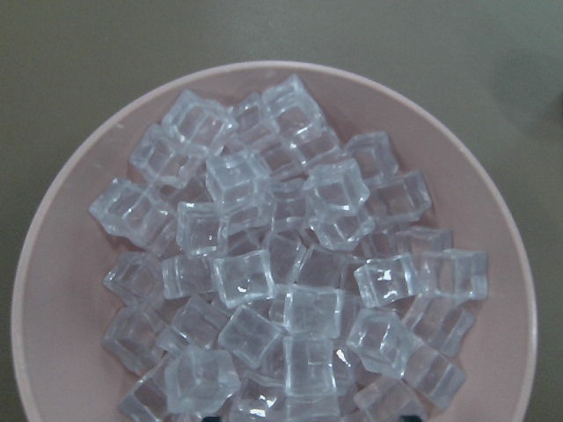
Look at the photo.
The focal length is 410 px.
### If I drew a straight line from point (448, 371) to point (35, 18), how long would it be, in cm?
Approx. 33.5 cm.

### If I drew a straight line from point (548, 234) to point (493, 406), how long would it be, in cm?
Approx. 16.0 cm.

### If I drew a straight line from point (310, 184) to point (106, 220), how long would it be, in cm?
Approx. 9.4 cm.

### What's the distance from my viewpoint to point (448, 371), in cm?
Approx. 19.2 cm.

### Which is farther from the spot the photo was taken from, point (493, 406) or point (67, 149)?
Point (67, 149).

